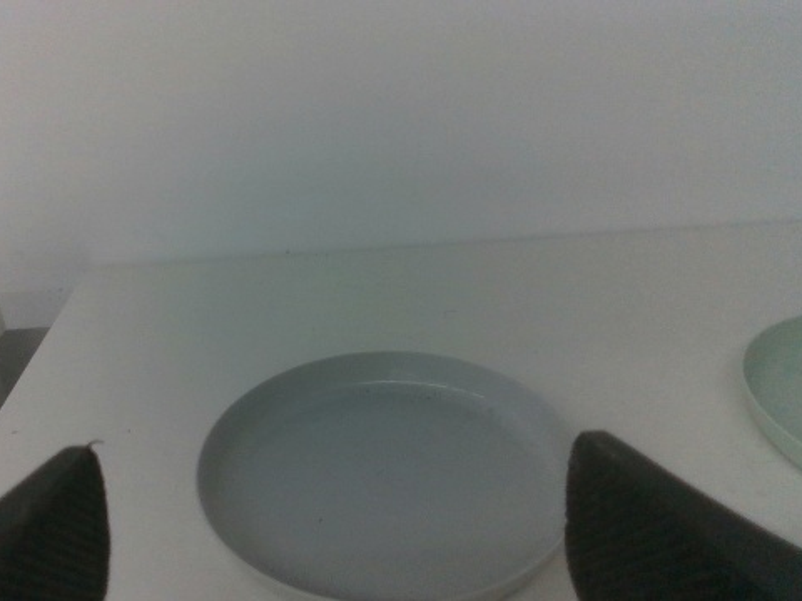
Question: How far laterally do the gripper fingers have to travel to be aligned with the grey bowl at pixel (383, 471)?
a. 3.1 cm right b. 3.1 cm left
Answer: a.

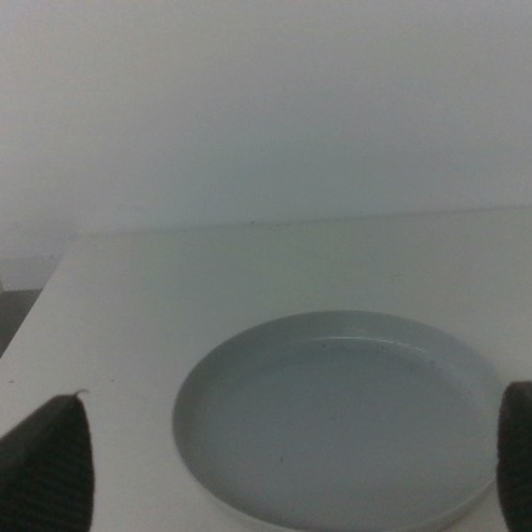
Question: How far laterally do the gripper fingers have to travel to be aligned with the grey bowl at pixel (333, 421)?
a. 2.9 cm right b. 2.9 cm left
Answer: a.

